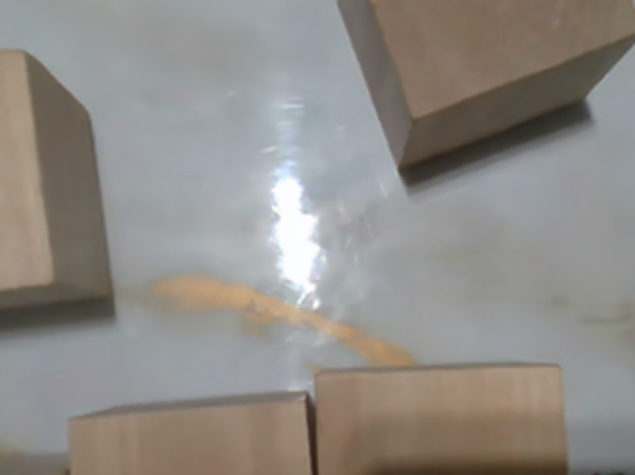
Depth reading at pixel (424, 225)? Reply in plain English.
0.277m, roughly.
How much distance separates the camera from pixel (349, 110)? Reply in plain English.
I'd say 0.282m.
Find the depth of pixel (421, 150). Reply in plain English.
That's 0.260m.
Tell me which of pixel (584, 16) and pixel (520, 235) sits nearer to the lens. Reply in plain English.
It looks like pixel (584, 16) is nearer.
